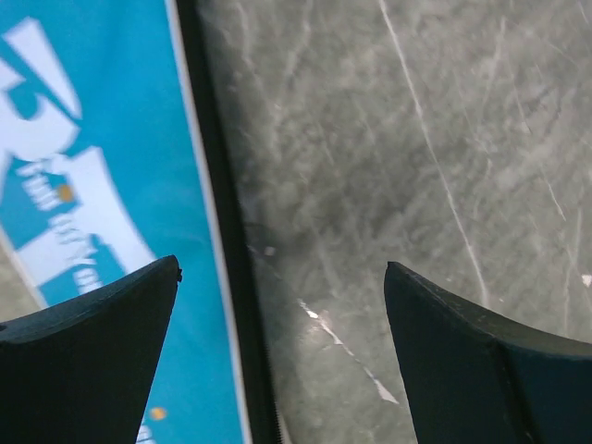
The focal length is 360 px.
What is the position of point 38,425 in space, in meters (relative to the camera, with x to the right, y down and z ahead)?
(-0.052, 0.041, 0.072)

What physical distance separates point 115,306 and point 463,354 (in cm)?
8.8

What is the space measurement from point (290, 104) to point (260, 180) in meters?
0.06

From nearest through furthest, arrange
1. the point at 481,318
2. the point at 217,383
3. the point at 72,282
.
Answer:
the point at 481,318 → the point at 217,383 → the point at 72,282

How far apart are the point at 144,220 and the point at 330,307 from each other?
14.4cm

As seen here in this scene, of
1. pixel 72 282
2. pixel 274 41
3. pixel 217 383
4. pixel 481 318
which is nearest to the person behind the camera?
pixel 481 318

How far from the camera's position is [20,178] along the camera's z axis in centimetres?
22.8

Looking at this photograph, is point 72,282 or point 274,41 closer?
point 72,282

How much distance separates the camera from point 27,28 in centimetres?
21.9

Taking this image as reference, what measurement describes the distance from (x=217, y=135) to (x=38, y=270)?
15.5 centimetres

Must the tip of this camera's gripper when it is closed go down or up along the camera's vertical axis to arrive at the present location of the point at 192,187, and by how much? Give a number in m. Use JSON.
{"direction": "up", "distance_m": 0.039}

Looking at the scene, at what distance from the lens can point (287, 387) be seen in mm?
271

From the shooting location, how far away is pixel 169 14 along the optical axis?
204 mm

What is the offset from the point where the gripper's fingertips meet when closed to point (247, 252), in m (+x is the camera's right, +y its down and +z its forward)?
(-0.029, 0.003, 0.117)

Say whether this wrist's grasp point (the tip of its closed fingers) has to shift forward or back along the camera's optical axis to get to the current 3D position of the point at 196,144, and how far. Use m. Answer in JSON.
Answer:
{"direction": "forward", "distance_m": 0.052}

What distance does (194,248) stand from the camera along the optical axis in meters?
0.21

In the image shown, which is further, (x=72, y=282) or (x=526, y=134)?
(x=526, y=134)

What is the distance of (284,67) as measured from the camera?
0.864 feet

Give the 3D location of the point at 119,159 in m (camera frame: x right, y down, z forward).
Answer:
(-0.104, -0.038, 0.213)

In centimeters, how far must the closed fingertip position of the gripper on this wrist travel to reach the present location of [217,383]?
10.2

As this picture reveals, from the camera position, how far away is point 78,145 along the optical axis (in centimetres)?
21.8

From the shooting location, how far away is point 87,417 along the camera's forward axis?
86mm

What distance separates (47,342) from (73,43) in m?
0.21

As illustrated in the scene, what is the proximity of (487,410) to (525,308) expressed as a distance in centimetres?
25.0

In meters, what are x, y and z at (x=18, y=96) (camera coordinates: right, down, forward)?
(-0.172, -0.079, 0.223)

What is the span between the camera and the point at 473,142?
0.27m
